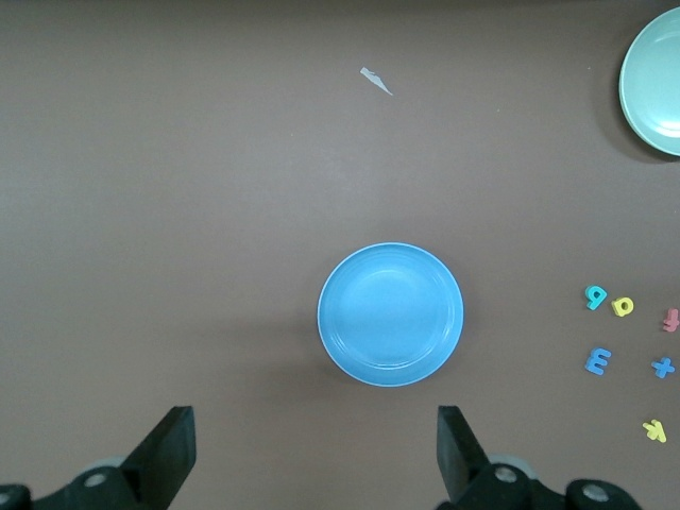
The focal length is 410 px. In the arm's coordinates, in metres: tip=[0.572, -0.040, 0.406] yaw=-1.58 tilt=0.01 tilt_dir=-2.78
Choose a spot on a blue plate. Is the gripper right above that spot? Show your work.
Blue plate: pixel (390, 302)
Spot straight below the gripper: (335, 279)
Offset right in the image ≈ 0.075 m
Offset up in the image ≈ -0.035 m
Image right, in the arm's axes = (cos(yaw), sin(yaw)) = (cos(-1.58), sin(-1.58)) = (-0.009, -1.000)
Image up, in the arm's axes = (-sin(yaw), cos(yaw)) = (1.000, -0.009)
Move = offset right × image right + offset up × image up = 0.075 × (-0.009, -1.000) + (-0.035) × (1.000, -0.009) = (-0.036, -0.075) m
New position = tip + move = (0.572, -0.040) + (-0.036, -0.075) = (0.536, -0.115) m
Distance to move = √((-0.036)² + (-0.075)²) = 0.083 m
Lined up (within 0.02 m)? 0.083 ≥ 0.02, so no
